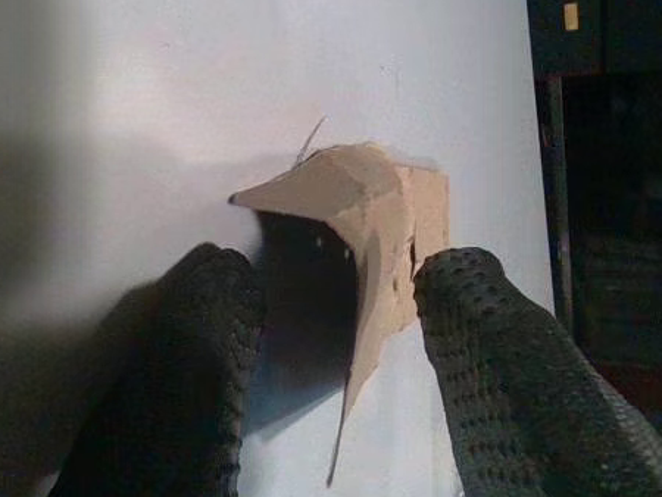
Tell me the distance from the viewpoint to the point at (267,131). about 0.117 m
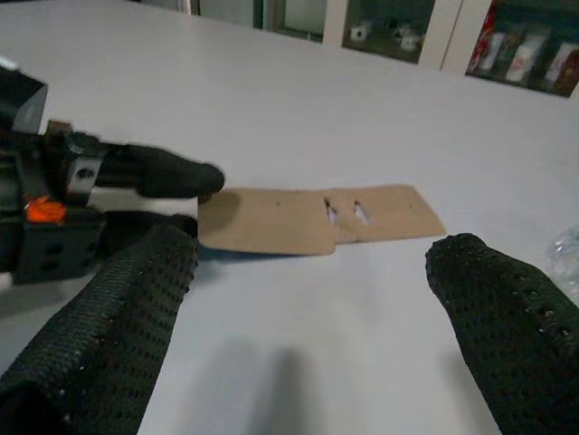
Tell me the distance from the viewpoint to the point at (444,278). about 0.093 m
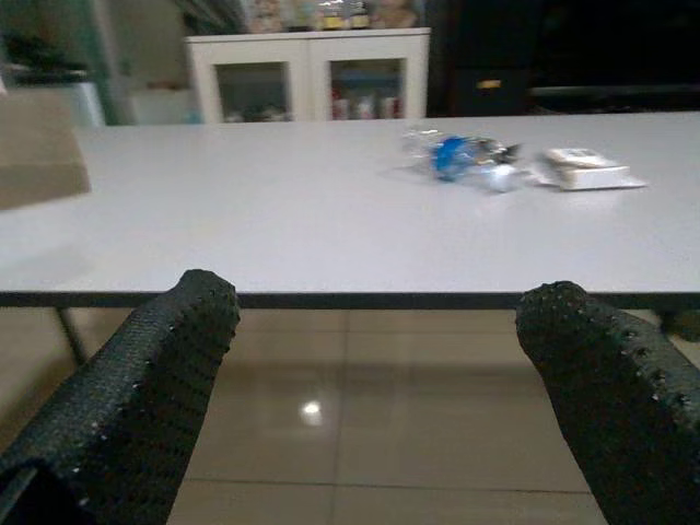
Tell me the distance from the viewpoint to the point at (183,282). about 0.093 m
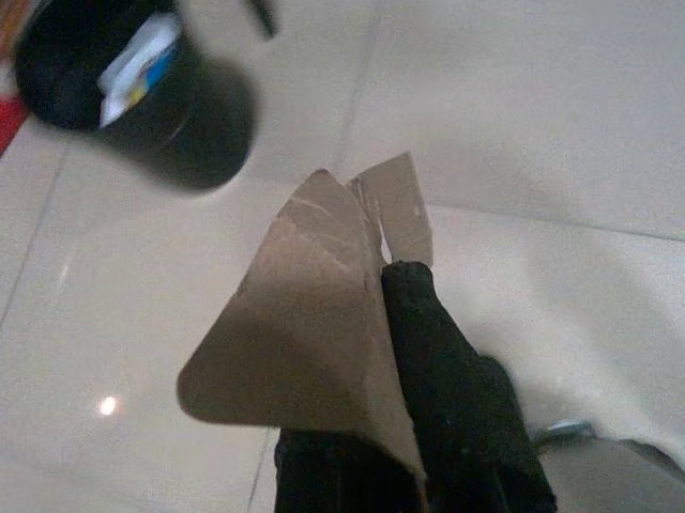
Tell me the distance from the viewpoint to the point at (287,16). about 0.773 m
